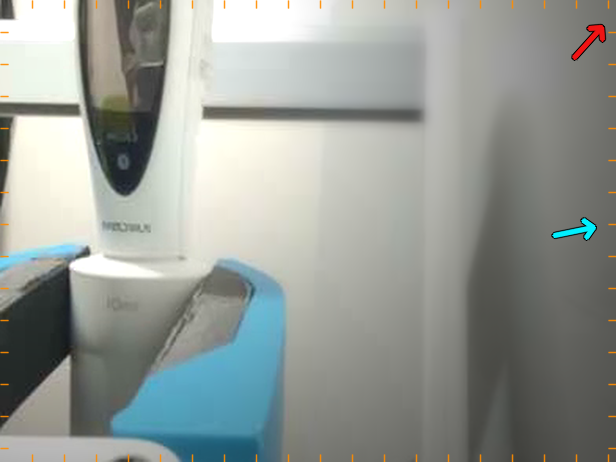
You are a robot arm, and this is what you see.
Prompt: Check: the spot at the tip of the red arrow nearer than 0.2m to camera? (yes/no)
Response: No

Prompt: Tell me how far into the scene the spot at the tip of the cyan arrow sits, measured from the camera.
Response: 0.319m

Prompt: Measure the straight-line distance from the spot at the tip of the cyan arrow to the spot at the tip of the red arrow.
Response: 0.095m

